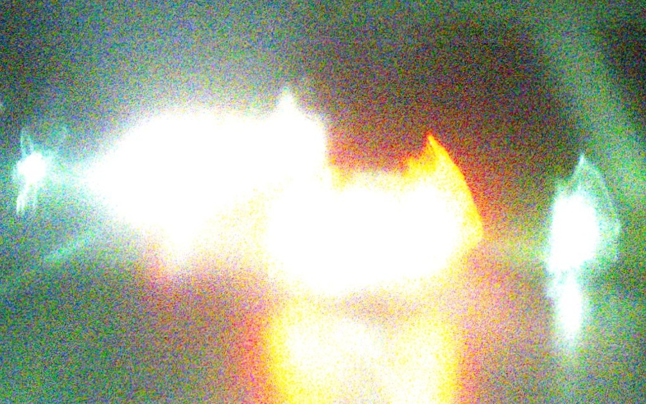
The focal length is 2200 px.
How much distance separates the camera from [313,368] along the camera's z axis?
70.4 feet

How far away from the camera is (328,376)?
21420 mm

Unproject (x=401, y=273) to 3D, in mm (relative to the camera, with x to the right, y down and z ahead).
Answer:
(767, 691, 21603)

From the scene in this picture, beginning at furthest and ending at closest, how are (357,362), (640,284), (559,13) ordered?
(559,13) > (640,284) > (357,362)

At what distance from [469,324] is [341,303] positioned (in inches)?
50.4

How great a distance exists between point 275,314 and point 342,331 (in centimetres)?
67

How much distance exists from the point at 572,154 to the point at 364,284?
597 inches

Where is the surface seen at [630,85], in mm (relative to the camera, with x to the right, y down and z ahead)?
(6505, -2467, 46882)

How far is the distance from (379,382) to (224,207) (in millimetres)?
41253

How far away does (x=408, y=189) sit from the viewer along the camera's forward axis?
71.0 feet

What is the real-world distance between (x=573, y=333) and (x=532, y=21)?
12.2 metres

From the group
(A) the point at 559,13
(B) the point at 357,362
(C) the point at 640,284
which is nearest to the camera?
(B) the point at 357,362

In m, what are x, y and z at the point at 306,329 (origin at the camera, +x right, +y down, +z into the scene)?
(-0.16, 1.24, 21.50)

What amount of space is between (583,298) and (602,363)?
1.10m

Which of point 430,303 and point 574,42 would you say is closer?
point 430,303

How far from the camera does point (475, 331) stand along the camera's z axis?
21.6 meters

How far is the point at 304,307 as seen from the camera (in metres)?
21.5

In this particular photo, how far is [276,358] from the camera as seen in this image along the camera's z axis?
21522 mm

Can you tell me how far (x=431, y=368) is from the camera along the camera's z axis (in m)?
21.6

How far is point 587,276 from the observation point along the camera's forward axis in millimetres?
36215

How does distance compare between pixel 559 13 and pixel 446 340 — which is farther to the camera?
pixel 559 13

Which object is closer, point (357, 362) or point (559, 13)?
point (357, 362)

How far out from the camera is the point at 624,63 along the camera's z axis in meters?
46.8
